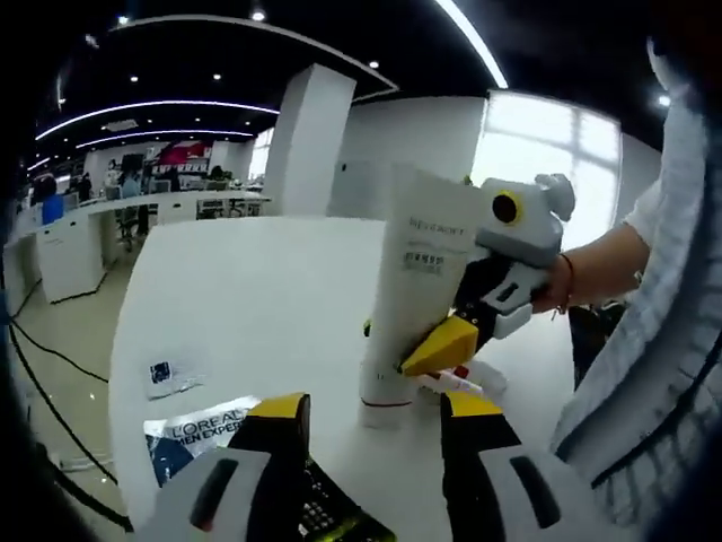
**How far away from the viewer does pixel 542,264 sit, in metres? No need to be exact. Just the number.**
0.15

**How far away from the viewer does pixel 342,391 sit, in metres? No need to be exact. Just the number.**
0.20

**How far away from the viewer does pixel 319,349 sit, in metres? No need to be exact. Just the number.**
0.25

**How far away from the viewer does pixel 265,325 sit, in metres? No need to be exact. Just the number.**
0.26

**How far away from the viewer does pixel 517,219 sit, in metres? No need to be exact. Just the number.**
0.15

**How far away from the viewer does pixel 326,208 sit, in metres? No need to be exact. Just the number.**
2.93

